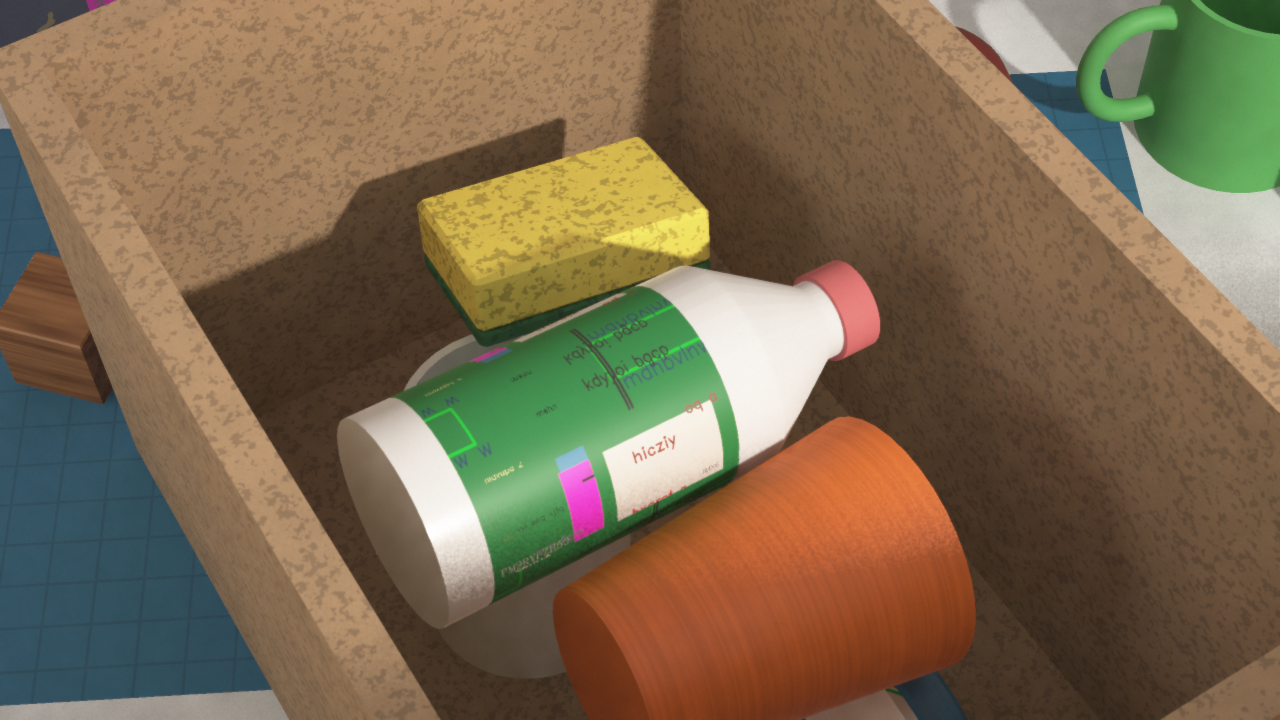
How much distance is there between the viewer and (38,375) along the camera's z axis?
2.680 ft

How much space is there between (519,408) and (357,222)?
0.657 feet

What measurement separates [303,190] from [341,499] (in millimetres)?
128

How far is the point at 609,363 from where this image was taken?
1.959 ft

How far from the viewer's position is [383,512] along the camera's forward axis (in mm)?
601

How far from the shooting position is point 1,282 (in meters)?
0.86

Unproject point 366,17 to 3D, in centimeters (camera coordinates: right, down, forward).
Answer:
(-9.2, -11.6, 68.8)

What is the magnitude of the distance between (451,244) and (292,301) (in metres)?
0.11

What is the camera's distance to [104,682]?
748 mm

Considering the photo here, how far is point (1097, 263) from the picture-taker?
591mm

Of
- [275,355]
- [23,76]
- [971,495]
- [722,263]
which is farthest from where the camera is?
[722,263]

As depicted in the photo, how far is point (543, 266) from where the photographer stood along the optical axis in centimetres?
67.9

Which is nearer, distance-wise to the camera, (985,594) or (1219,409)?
(1219,409)

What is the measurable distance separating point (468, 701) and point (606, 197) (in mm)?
189

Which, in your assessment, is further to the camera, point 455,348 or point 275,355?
point 275,355

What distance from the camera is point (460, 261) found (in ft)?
2.24

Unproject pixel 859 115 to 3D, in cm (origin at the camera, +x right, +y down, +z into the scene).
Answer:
(7.3, -8.2, 68.2)

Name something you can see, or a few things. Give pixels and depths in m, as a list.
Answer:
- mug (1199, 89): 0.839 m
- block (51, 334): 0.793 m
